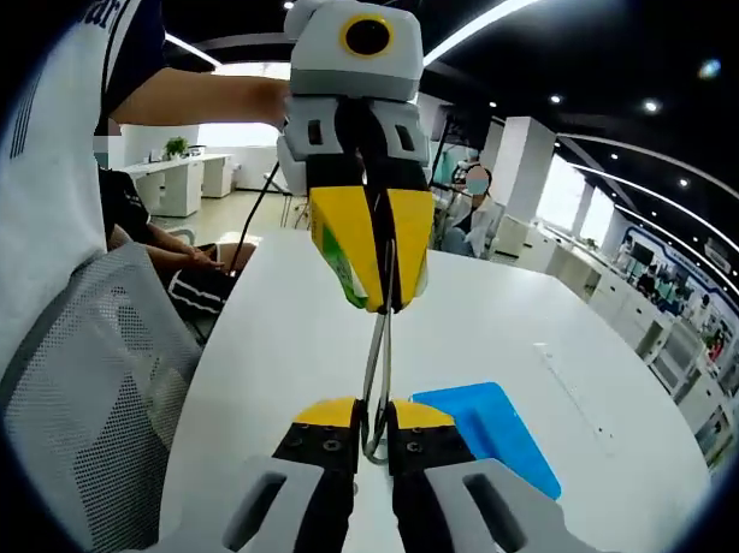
Operator: How far is the spot at (556, 141) from me, looking through this camera?
Robot: around 136.6 inches
Operator: Is distance camera to the spot at (365, 275) smaller than 8 inches? Write 1 for yes and 0 for no.
Robot: 1
Operator: How do the spot at (317, 414) and the spot at (439, 302) compare, which is closer to the camera?
Robot: the spot at (317, 414)
Operator: Tell me how far into the scene the spot at (365, 331) sits, measured from the camera.
Robot: around 15.0 inches
Operator: Which is at a greater distance from the camera, the spot at (520, 443) or the spot at (170, 260)?
Robot: the spot at (170, 260)
